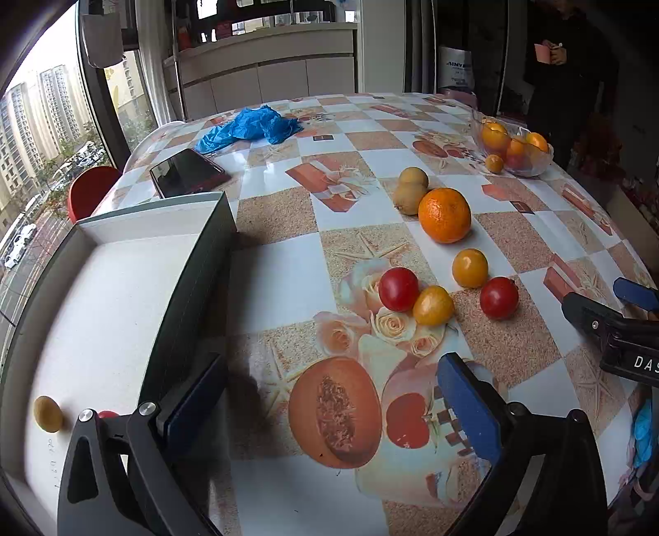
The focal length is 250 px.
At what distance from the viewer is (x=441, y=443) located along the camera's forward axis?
0.090 m

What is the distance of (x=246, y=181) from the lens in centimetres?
23.0

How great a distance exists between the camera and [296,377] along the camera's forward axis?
113 mm

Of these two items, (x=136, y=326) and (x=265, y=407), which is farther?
(x=136, y=326)

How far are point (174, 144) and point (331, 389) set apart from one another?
0.499 meters

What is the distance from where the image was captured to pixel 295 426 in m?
0.099

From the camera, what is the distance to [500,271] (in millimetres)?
146

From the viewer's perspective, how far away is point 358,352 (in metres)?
0.120

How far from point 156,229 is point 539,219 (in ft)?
1.160

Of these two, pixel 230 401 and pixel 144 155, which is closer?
pixel 230 401

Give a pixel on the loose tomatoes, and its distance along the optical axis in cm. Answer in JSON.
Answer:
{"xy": [398, 289], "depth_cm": 12.2}

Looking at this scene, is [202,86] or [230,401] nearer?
[230,401]

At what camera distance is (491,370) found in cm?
10.8

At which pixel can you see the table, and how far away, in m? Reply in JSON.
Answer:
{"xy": [288, 256], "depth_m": 0.162}

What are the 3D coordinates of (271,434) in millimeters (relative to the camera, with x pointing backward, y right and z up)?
(-97, -27, -68)

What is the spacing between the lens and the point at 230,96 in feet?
3.681

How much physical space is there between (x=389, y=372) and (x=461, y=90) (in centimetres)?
189.0

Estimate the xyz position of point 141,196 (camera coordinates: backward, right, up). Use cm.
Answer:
(-24.4, -24.4, 11.0)

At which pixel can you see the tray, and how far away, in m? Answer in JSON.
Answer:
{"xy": [124, 289], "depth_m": 0.146}

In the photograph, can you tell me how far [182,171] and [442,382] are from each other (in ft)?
1.085
